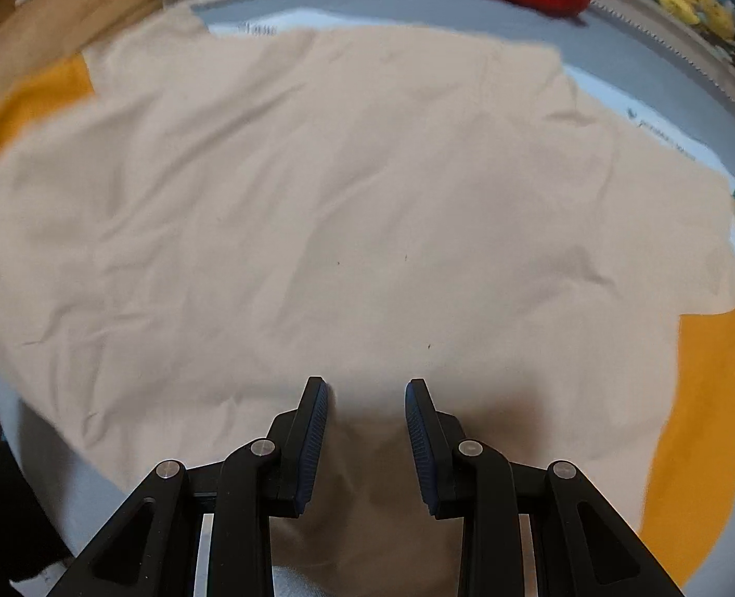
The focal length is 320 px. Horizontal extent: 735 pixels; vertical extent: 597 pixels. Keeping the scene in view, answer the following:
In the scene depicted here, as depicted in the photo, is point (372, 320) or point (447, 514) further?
point (372, 320)

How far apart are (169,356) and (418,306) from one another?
12.1 centimetres

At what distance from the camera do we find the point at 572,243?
0.148m

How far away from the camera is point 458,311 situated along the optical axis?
13.9 cm

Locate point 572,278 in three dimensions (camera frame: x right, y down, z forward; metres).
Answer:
(0.108, -0.011, 0.144)

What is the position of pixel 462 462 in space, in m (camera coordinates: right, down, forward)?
(0.026, 0.045, 0.077)

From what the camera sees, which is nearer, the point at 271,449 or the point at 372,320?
the point at 271,449

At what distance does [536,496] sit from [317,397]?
8.0 cm

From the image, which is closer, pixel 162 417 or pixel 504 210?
pixel 162 417

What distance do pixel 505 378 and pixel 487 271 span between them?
0.051m

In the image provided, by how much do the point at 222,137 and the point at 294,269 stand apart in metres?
0.114

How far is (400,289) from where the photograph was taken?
0.464ft

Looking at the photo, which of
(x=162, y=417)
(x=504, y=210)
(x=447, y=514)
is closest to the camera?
(x=447, y=514)

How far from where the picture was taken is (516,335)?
137 mm

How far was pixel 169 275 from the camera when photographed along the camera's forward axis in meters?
0.149

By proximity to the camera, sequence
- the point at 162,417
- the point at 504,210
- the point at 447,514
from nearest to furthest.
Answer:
the point at 447,514 < the point at 162,417 < the point at 504,210

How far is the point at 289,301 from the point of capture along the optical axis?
0.478 ft

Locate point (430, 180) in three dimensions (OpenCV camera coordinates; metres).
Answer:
(0.033, -0.062, 0.159)

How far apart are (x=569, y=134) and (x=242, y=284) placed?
0.756 feet

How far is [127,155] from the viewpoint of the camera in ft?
0.581

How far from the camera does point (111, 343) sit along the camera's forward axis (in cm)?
12.9

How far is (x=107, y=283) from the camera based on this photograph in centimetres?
13.7

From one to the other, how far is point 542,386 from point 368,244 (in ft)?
0.344
